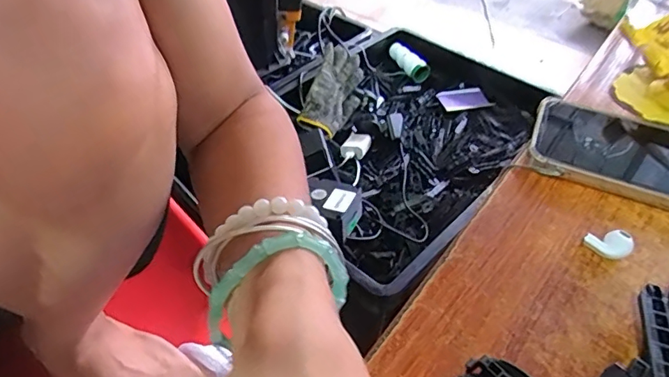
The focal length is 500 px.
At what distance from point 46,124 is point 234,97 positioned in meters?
0.13

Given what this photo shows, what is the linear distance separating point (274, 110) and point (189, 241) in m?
0.27

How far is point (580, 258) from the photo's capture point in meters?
0.29

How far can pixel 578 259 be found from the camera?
0.943 ft

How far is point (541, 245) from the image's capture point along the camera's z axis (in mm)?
294

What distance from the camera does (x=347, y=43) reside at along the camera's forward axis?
1024 millimetres

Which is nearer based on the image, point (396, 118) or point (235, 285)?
point (235, 285)

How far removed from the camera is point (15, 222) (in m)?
0.20

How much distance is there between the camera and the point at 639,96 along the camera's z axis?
413 millimetres

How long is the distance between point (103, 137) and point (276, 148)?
11.4 centimetres

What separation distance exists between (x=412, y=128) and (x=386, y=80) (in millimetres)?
153

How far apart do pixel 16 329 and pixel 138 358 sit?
3.80 inches

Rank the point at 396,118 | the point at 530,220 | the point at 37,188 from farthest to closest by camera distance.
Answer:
1. the point at 396,118
2. the point at 530,220
3. the point at 37,188

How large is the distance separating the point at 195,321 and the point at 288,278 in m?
0.38

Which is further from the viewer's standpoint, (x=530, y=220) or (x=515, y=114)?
(x=515, y=114)

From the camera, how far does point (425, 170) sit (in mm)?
845

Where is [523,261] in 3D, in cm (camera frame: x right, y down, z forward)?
(10.9, 4.2, 28.5)

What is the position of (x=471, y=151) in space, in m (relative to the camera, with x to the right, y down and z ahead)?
(0.243, -0.065, 0.880)

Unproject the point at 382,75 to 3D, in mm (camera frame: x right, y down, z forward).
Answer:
(99, -237, 1039)

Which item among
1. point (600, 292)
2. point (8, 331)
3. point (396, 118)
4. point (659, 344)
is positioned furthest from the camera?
point (396, 118)

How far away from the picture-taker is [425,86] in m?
1.03

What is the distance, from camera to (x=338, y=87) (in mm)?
907
